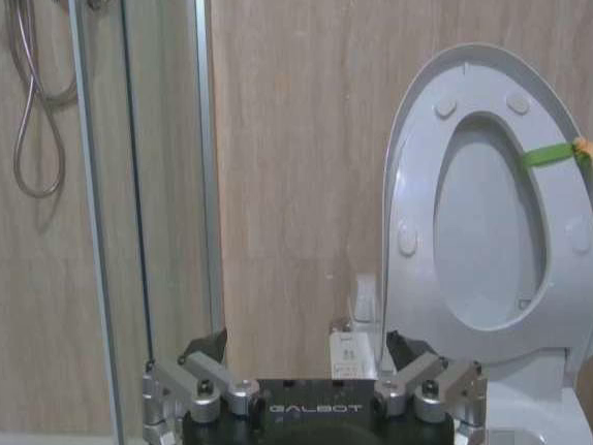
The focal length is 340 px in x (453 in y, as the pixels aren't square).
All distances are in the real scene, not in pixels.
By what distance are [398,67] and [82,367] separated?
118.9 centimetres

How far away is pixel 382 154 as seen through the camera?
93.8cm

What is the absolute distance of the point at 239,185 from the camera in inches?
38.18

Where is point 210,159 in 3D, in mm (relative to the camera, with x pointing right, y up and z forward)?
(-242, 131, 925)

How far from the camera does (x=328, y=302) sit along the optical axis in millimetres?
979

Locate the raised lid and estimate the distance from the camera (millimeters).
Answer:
(489,220), 666 millimeters

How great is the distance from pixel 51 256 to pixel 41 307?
5.12 inches

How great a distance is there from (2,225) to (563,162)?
58.12 inches

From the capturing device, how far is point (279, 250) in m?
0.974

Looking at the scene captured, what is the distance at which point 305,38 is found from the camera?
91.7 centimetres

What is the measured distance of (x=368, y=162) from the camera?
948mm

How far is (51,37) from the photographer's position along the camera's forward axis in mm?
992

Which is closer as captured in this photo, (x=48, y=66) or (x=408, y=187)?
(x=408, y=187)

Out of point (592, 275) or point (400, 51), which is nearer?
point (592, 275)

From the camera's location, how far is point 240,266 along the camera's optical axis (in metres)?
0.985

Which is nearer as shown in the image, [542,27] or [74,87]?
[542,27]

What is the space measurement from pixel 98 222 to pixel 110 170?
516mm

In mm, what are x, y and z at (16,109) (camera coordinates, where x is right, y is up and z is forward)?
(-857, 258, 1009)
